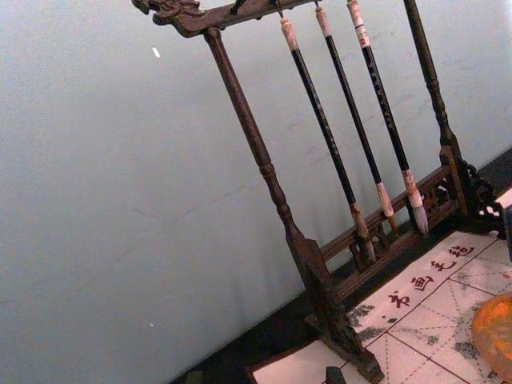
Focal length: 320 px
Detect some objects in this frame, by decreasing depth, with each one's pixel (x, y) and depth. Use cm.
1. dark wooden brush stand: [455, 186]; 33.2 cm
2. calligraphy brush: [414, 195]; 30.4 cm
3. calligraphy brush: [362, 230]; 27.9 cm
4. white calligraphy mat: [417, 326]; 23.7 cm
5. orange round object: [492, 324]; 21.1 cm

